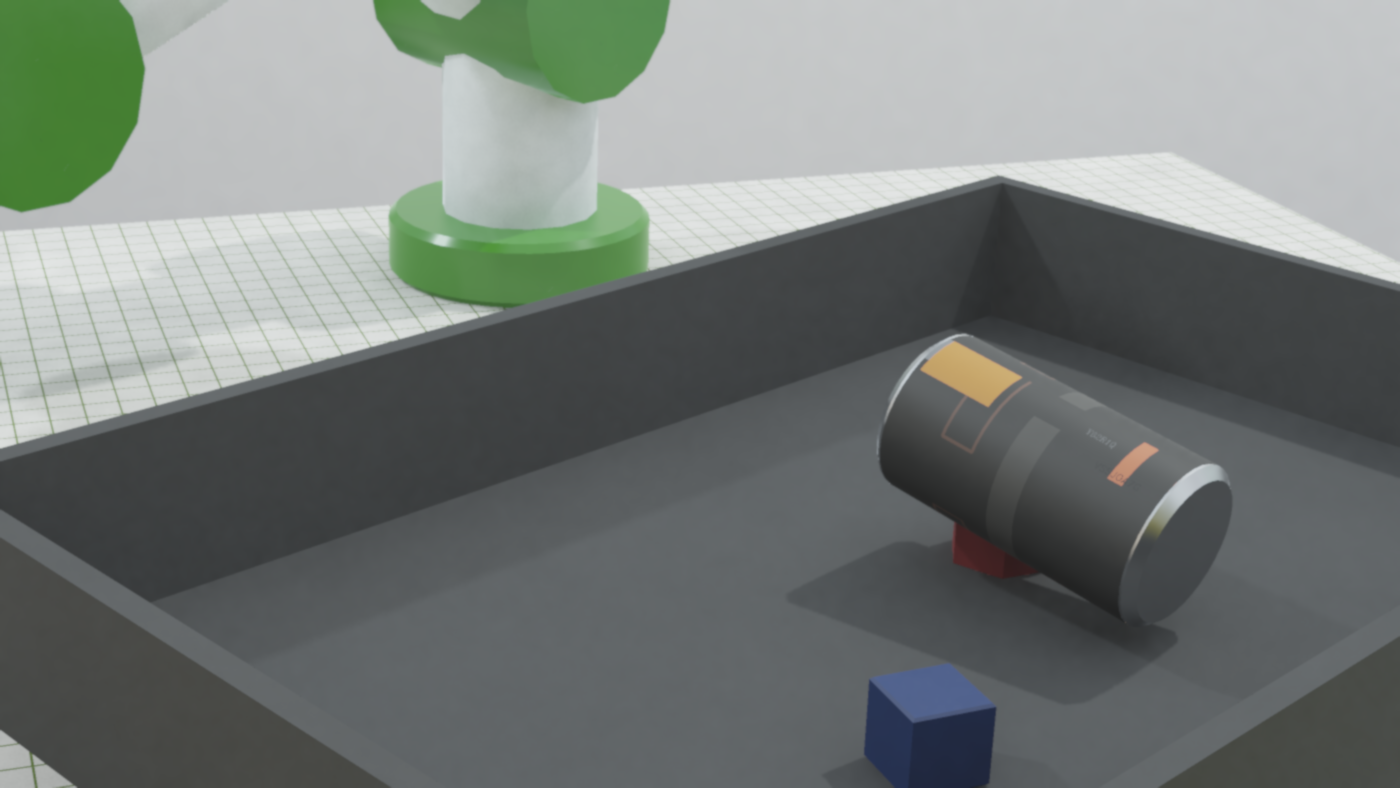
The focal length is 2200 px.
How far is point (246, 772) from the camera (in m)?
0.62
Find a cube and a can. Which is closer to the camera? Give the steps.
Cube: at (929, 729), depth ~ 69.8 cm
Can: at (1055, 479), depth ~ 79.1 cm
Comparison: 69.8 < 79.1
Closer to the camera: cube
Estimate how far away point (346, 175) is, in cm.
355.4
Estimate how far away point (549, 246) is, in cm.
113.8
